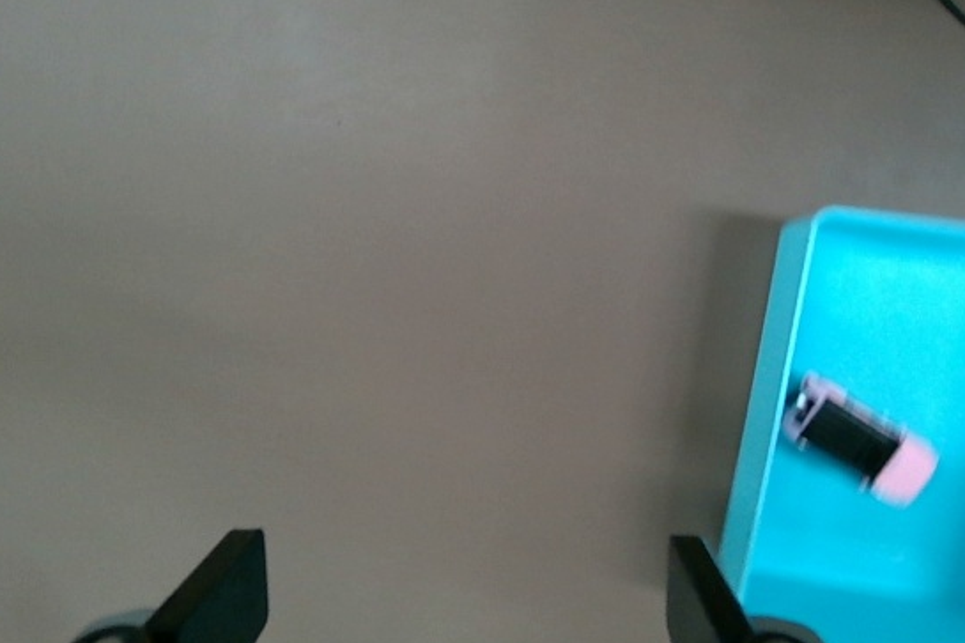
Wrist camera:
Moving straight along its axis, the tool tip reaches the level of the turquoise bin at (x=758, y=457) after 34.0 cm.
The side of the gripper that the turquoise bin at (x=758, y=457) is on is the right.
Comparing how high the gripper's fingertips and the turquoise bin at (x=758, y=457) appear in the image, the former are lower.
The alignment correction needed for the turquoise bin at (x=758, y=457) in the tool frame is 19.5 cm right and 9.9 cm down.
